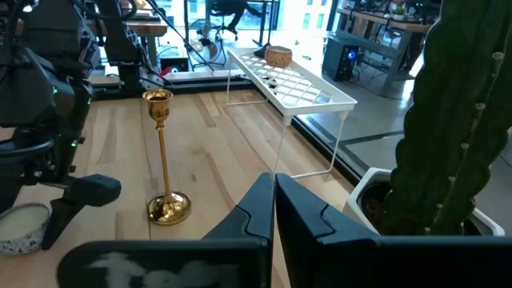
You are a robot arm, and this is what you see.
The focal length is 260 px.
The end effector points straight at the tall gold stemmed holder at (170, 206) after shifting 13.8 centimeters left and 17.1 centimeters down.
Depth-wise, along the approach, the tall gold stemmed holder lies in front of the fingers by 23.3 centimeters.
